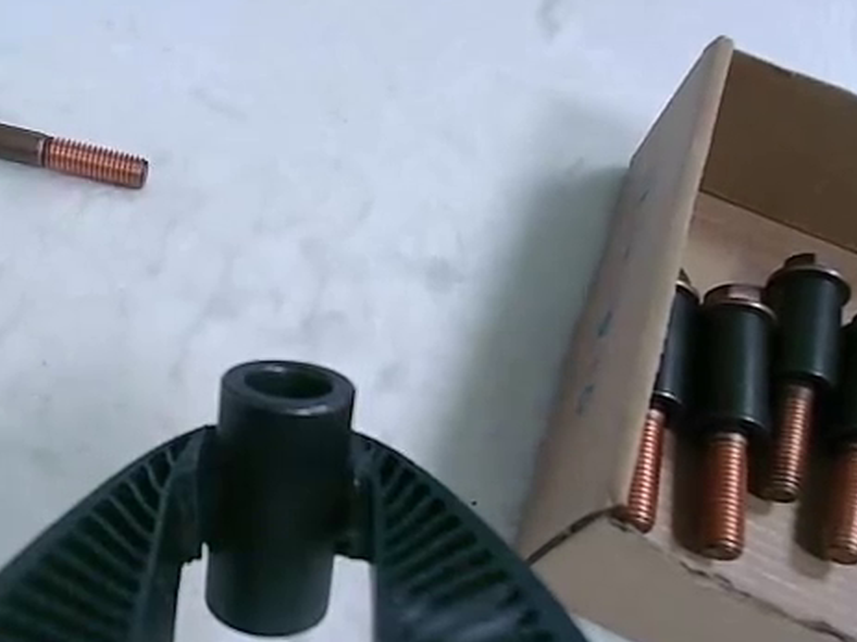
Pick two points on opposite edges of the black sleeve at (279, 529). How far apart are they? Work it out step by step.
Physical size: about 4.3 cm
Endpoints: (273, 634), (289, 361)
Size in pixels = sqrt((289 - 273)^2 + (634 - 361)^2) = 273 px
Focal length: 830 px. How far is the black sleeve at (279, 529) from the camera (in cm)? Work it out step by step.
Distance from the camera = focal length * physical size / size in pixels = 830 * 4.3 / 273 = 13.1 cm
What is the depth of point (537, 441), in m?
0.212
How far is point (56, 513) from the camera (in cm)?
18.6
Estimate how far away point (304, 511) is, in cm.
12.4
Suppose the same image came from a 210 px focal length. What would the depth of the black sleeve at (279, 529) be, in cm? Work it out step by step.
Distance from the camera = focal length * physical size / size in pixels = 210 * 4.3 / 273 = 3.3 cm
